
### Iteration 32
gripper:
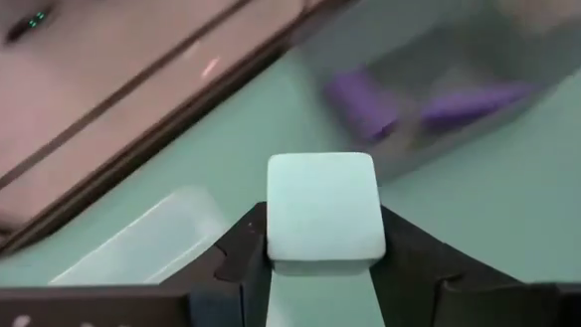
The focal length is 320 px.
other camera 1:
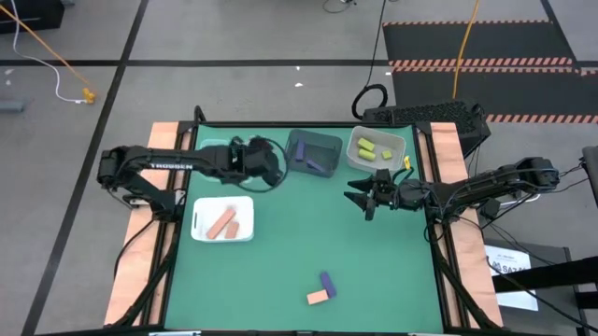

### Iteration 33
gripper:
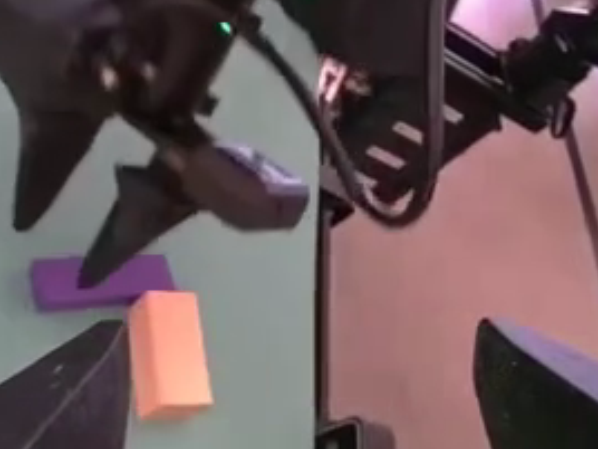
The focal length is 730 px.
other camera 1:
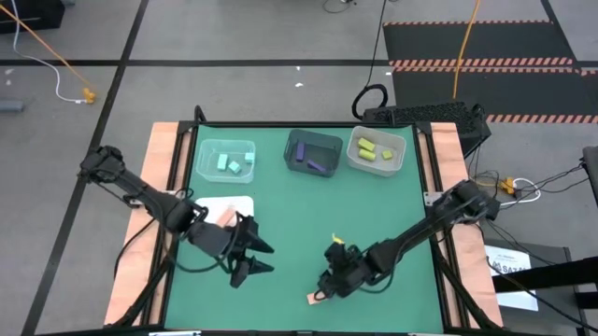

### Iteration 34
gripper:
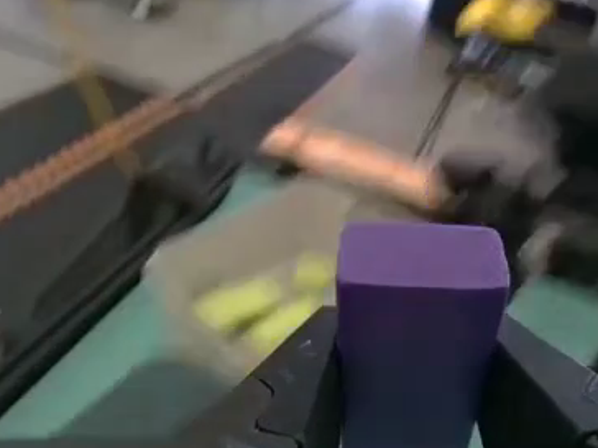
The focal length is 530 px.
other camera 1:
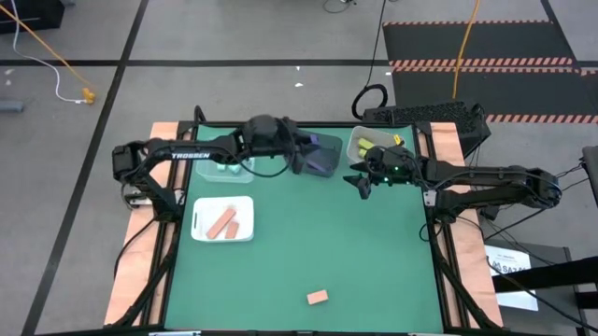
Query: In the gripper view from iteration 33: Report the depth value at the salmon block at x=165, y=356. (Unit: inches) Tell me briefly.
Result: Depth: 14.0 inches.
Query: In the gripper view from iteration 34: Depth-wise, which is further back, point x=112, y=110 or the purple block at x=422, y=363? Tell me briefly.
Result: Looks like point x=112, y=110.
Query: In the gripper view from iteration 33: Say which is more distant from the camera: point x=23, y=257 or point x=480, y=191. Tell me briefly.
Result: Farther: point x=480, y=191
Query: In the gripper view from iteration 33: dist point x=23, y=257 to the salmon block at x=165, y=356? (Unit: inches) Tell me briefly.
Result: ~3.6 inches
